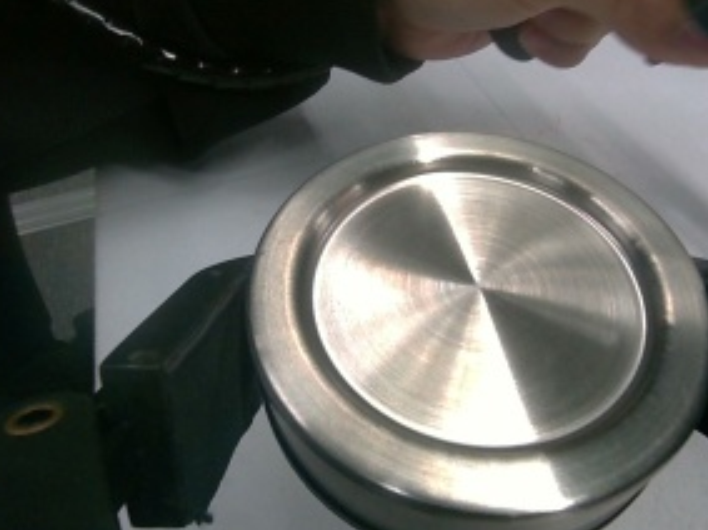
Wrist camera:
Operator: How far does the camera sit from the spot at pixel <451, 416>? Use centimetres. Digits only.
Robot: 6.6
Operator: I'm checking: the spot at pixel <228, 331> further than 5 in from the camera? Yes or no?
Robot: no
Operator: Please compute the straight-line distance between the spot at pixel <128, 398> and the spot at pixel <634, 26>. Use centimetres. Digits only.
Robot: 13.5
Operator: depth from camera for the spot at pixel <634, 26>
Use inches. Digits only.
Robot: 5.0
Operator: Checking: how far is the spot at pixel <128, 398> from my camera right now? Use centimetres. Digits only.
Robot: 6.4
